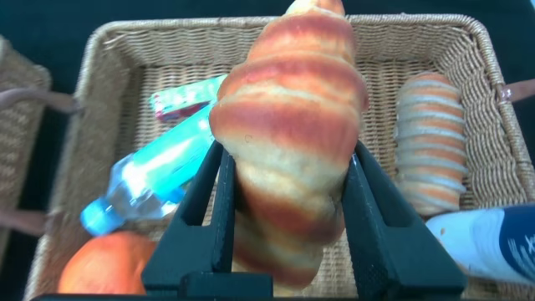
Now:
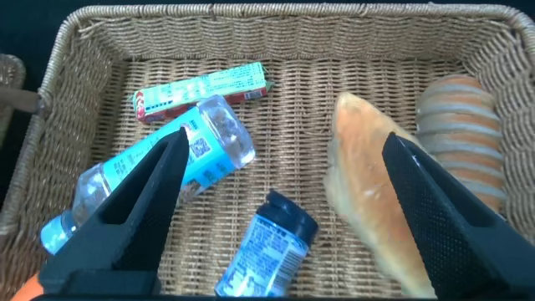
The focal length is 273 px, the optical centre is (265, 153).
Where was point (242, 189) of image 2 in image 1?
hidden
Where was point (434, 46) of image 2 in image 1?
[409, 49]
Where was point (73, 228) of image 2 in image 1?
[108, 210]
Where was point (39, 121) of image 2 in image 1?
[77, 120]
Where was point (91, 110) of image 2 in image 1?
[114, 112]
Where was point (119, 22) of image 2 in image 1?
[138, 35]
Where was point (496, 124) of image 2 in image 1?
[461, 113]
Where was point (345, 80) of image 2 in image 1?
hidden
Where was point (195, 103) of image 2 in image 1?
[206, 102]
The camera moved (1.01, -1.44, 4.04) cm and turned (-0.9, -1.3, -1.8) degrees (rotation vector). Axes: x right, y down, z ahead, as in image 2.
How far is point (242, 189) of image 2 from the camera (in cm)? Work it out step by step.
Match in image 1: hidden, so can't triangulate
Depth ≈ 25.0 cm
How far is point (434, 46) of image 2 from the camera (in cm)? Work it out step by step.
Match in image 1: (409, 49)
Lens distortion: small
Corrected for the turn = (409, 49) rotated by (0.9, 1.3, 1.8) degrees = (421, 47)
Shift in x = 421 - 434 = -13 px
Pixels from centre = 421 - 265 = 156 px
Depth = (focal length · move right - pixels from centre · move ahead) / shift = (273 · 1.01 - 156 · 4.04) / (-13) = (275.73 - 630.24) / (-13) = -354.51 / (-13) = 27.3 cm
